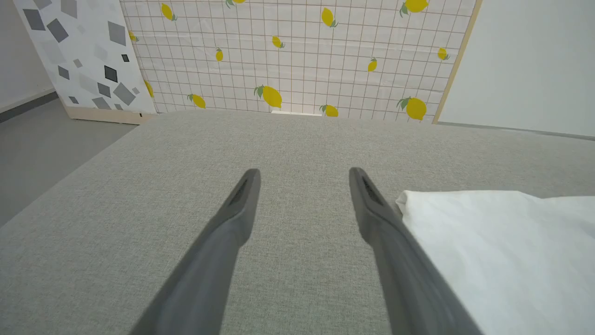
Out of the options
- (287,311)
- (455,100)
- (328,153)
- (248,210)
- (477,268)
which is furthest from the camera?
(455,100)

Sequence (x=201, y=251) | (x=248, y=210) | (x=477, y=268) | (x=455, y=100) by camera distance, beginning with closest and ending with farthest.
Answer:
(x=201, y=251), (x=248, y=210), (x=477, y=268), (x=455, y=100)

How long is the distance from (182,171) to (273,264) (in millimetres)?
182

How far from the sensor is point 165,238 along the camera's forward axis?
0.220 metres

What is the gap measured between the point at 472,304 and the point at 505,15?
3.693ft

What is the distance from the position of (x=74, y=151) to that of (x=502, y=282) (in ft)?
4.628

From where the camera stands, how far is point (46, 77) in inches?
54.62

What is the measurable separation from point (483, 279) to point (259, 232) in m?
0.204

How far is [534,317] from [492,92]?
114.9cm

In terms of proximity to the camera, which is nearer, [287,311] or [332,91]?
[287,311]

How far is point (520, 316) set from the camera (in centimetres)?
16.4

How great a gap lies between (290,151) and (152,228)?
193 millimetres

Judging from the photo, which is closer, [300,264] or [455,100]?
[300,264]

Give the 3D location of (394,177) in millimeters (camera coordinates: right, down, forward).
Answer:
(125, 24, 287)

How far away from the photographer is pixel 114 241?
0.216 metres

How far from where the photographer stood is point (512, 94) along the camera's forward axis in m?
0.970

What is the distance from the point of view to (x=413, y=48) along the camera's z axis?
78.9 centimetres

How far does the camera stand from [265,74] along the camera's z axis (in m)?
0.919

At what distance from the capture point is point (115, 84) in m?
1.042

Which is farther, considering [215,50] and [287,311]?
[215,50]

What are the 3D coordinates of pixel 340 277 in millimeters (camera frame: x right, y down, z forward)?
(38, 100, 191)

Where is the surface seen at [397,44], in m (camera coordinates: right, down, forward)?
(0.357, -0.403, 0.791)

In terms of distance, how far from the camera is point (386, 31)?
770 mm
